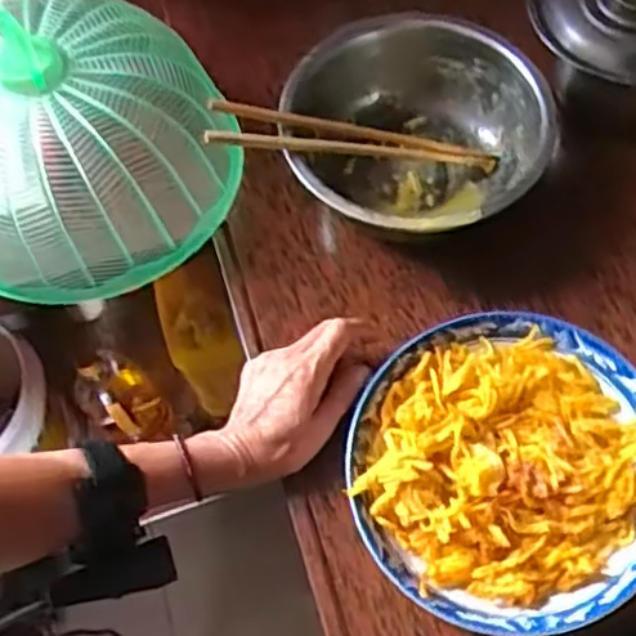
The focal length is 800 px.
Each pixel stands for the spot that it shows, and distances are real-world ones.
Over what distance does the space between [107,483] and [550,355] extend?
0.296 m

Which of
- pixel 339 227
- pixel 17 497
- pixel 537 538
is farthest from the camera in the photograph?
pixel 339 227

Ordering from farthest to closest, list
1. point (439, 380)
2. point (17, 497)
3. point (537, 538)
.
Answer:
point (439, 380), point (537, 538), point (17, 497)

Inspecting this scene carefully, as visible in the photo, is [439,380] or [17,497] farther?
[439,380]

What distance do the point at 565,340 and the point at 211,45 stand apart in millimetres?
468

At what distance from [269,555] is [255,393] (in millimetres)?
1767

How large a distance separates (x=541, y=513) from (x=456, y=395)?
0.095 meters

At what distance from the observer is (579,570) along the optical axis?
18.70 inches

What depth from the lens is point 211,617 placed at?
2.187 metres

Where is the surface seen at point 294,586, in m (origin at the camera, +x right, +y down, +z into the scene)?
(-0.058, 0.728, 2.189)

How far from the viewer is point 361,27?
66.3 cm

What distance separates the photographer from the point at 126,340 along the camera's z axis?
5.154ft

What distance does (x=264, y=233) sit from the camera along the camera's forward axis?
2.179 feet

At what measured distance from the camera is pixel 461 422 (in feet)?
1.724

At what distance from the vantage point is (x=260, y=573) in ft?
7.236

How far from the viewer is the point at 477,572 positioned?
0.480m

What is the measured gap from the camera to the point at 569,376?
53.5 cm

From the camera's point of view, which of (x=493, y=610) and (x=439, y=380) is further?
(x=439, y=380)

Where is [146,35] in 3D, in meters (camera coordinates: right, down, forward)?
(-0.127, -0.213, 0.627)

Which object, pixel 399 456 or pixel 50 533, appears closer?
pixel 50 533

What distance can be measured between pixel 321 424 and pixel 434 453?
0.079 m

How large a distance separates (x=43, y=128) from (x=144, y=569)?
0.320m

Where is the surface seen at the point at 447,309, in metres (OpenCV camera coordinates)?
(0.100, -0.006, 0.603)
